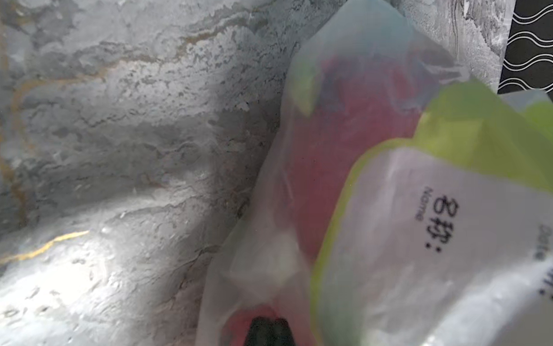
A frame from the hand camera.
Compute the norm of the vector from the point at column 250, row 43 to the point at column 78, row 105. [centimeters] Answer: 7.9
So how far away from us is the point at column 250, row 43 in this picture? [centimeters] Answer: 14.5
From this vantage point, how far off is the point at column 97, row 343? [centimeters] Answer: 12.3
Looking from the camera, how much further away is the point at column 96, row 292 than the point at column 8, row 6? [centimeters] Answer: 3.3
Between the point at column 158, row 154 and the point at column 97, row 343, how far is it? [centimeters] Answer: 7.6
